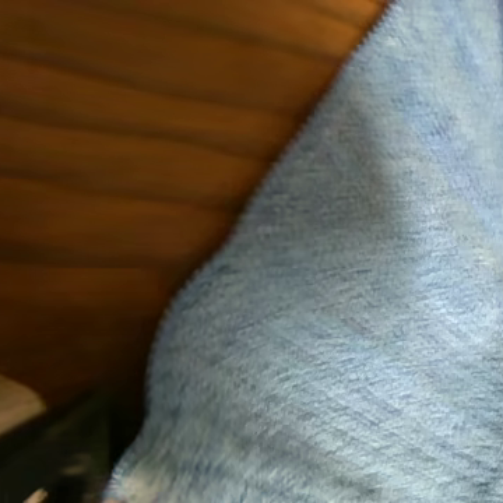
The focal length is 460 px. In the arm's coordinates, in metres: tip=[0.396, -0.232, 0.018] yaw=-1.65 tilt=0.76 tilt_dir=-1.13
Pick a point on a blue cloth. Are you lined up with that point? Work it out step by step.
Blue cloth: at (458, 267)
Where the gripper would land if lowered straight down: (252, 377)
Gap right in the picture ≈ 0.076 m
Gap up in the picture ≈ 0.022 m
Picture right, in the arm's axes = (cos(yaw), sin(yaw)) = (cos(-1.65), sin(-1.65)) = (-0.079, -0.997)
Picture up, in the arm's axes = (-sin(yaw), cos(yaw)) = (0.997, -0.079)
Move = gap right * picture right + gap up * picture up = 0.076 * (-0.079, -0.997) + 0.022 * (0.997, -0.079) = (0.016, -0.078) m
Target = tip + move = (0.396, -0.232) + (0.016, -0.078) = (0.412, -0.310) m
Distance to move = sqrt(0.016^2 + (-0.078)^2) = 0.080 m
Lined up (within 0.02 m)? 0.080 >= 0.02, so no
